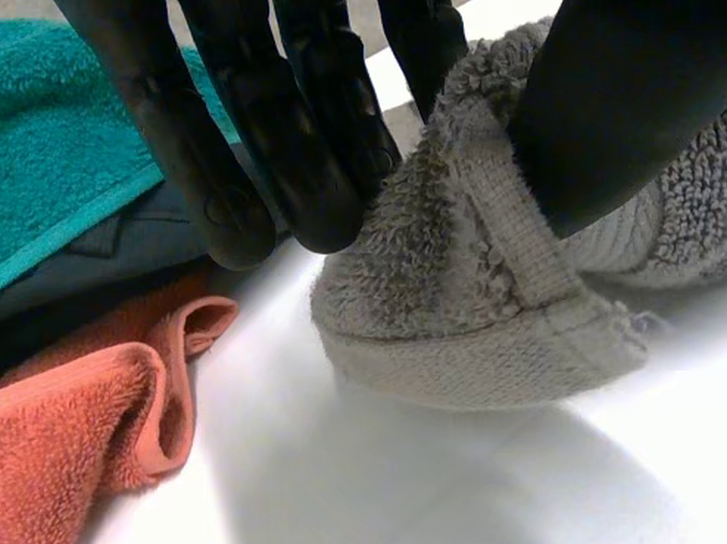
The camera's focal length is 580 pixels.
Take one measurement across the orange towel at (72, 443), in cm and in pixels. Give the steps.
True size ≈ 5.6 cm
Opposite edges: (22, 365), (106, 496)
Size in the image = √((106 − 22)² + (496 − 365)²) = 156 px
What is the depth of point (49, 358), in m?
0.210
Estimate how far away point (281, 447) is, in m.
0.186
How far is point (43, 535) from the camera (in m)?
0.167
